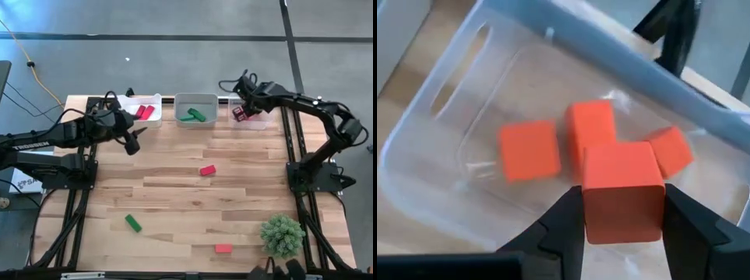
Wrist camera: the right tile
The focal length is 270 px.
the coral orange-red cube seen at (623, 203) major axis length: 41 millimetres
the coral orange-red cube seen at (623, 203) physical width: 29 millimetres
